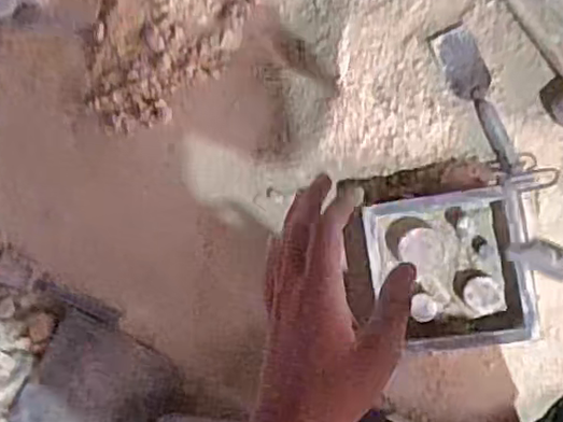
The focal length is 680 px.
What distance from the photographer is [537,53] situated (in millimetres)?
1134

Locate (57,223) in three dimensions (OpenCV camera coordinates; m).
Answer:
(-0.428, 0.024, 1.308)

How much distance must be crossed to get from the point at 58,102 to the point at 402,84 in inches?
25.33

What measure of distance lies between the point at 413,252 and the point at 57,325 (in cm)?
67.9

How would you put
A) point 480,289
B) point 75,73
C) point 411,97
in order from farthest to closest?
1. point 75,73
2. point 411,97
3. point 480,289

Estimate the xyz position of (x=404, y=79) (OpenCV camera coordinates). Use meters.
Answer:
(0.211, -0.226, 1.173)

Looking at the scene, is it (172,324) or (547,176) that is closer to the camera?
(547,176)

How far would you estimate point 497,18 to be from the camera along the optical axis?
1160mm

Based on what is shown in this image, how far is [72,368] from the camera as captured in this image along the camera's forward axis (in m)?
1.272

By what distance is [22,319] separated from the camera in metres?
1.295

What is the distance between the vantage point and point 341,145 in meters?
1.166

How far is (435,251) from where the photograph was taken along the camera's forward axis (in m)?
1.084

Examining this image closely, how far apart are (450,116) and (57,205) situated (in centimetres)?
74.6

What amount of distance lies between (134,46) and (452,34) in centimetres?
56.9

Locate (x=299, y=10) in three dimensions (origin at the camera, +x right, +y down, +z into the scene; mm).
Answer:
(33, -358, 1217)

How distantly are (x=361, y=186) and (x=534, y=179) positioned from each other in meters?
0.288

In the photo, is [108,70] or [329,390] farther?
[108,70]

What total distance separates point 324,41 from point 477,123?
297 mm

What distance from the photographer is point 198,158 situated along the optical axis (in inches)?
49.14

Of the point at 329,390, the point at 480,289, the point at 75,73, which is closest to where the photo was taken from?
the point at 329,390

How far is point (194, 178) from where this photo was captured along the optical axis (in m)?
1.250

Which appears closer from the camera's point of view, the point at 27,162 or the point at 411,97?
the point at 411,97

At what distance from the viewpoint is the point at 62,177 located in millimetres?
1308
